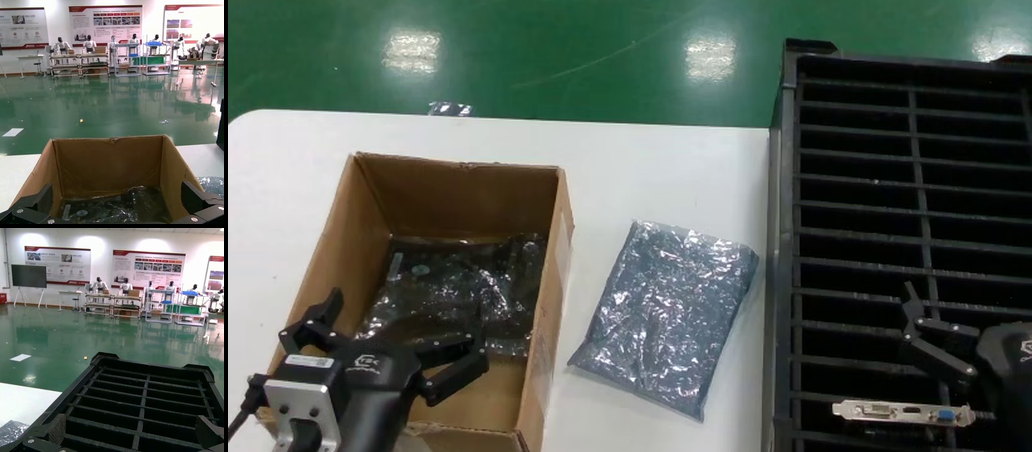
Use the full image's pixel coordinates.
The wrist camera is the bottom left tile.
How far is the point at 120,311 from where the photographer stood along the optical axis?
5785mm

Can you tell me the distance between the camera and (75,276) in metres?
6.193

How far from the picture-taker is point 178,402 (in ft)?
1.300

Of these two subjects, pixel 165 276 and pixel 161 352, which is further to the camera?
pixel 165 276

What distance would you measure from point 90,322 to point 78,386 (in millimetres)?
4748

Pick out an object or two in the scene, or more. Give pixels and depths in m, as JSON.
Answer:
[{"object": "slot dividers", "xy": [143, 401], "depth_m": 0.401}]

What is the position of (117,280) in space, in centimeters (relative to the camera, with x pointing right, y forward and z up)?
(17.9, 598.7, 193.1)

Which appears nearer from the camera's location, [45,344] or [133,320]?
[45,344]

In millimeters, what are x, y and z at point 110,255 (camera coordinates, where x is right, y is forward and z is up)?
(-64, 5862, 2716)

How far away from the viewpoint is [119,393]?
428 mm

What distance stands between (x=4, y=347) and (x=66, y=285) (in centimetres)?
386.9

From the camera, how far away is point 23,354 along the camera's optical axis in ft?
9.023

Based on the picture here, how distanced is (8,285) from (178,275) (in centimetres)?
571.6

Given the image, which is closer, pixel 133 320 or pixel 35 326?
pixel 35 326

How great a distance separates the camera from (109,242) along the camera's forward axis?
578.2cm

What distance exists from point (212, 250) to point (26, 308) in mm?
6108

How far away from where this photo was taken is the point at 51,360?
2623mm

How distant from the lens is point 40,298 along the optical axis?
6462mm
